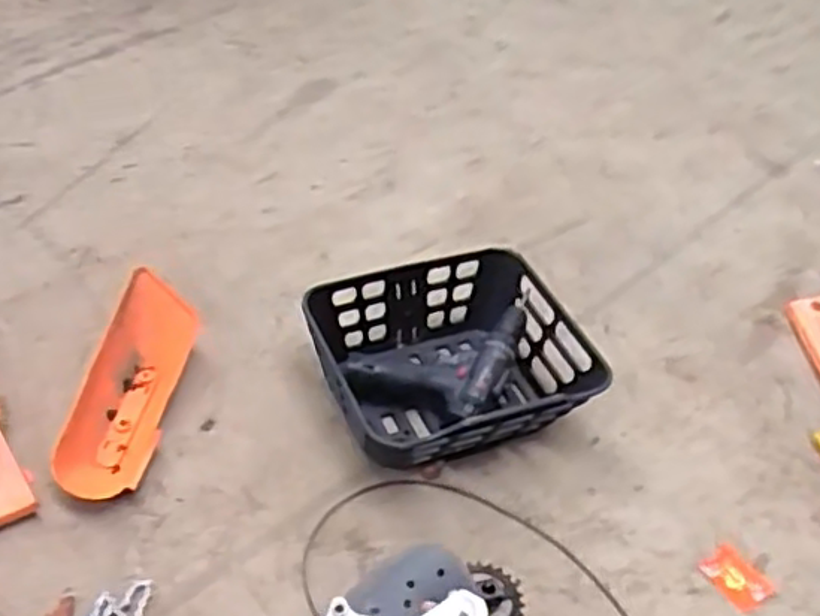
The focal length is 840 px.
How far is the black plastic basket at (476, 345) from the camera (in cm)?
106.6
